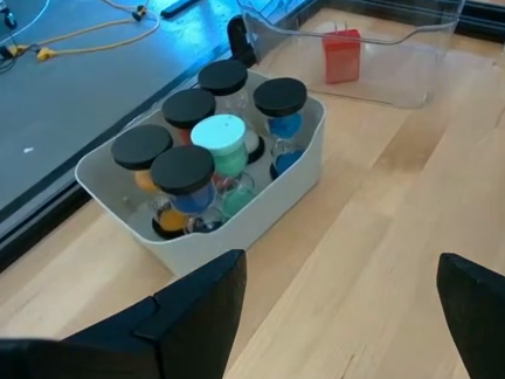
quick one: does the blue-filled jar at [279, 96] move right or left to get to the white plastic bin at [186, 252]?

Left

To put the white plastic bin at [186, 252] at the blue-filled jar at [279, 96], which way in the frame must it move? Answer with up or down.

Up

